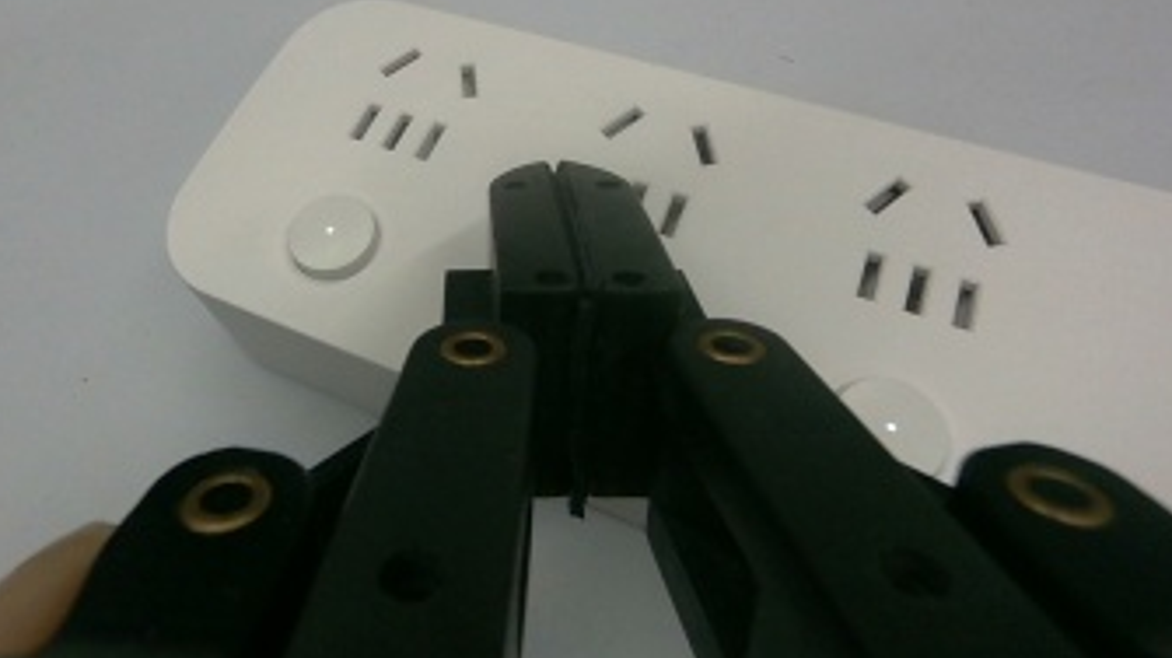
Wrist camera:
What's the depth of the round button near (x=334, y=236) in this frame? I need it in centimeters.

12.4 cm

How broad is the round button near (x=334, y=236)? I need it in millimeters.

15 mm

